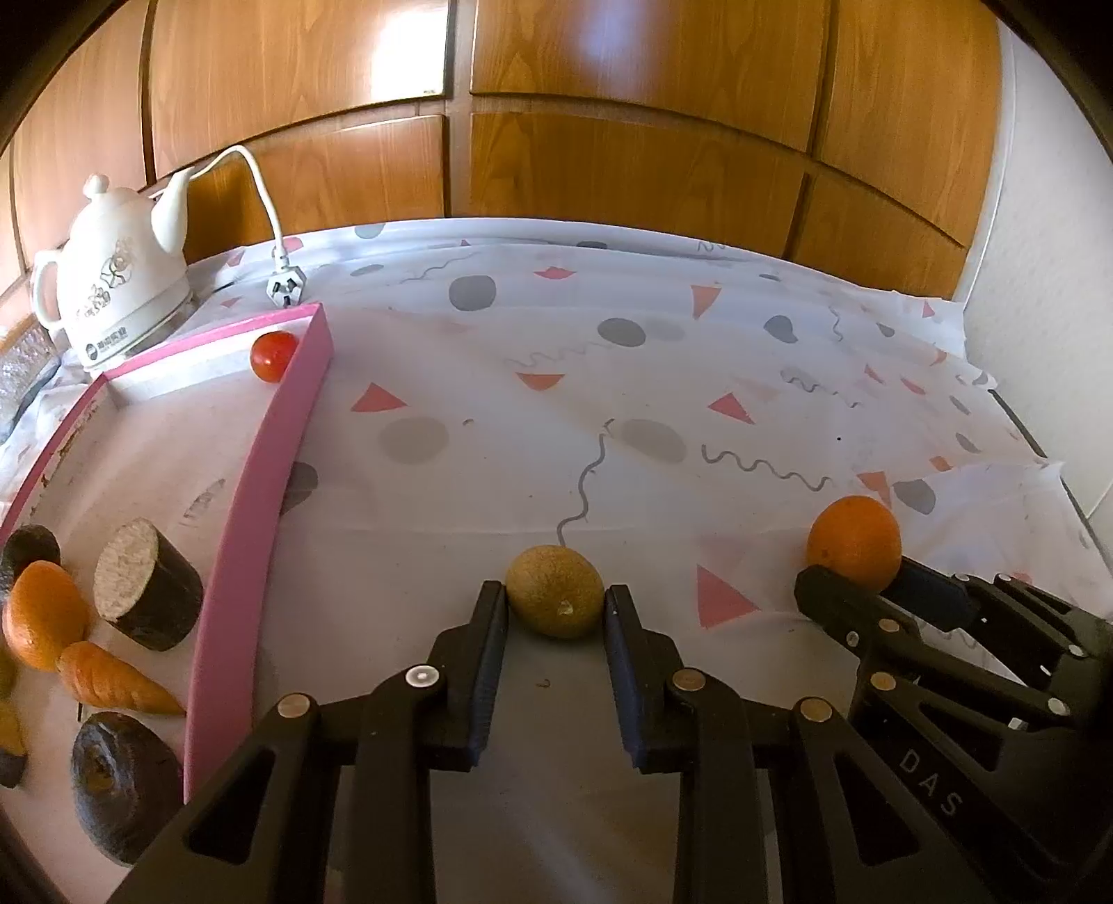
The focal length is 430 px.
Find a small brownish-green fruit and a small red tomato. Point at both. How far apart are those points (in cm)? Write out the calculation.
Small brownish-green fruit: pixel (555, 590), depth ≈ 11.0 cm
Small red tomato: pixel (273, 355), depth ≈ 17.2 cm
Offset across the image ≈ 16.7 cm
Depth offset = 17.2 - 11.0 = 6.2 cm
Straight-line distance = √(offset across the image² + depth offset²) = √(16.7² + 6.2²) = 17.8 cm
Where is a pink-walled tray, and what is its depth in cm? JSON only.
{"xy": [268, 473], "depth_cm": 12.0}
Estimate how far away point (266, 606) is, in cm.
10.8
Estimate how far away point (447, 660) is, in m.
0.085
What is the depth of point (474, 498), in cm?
14.9
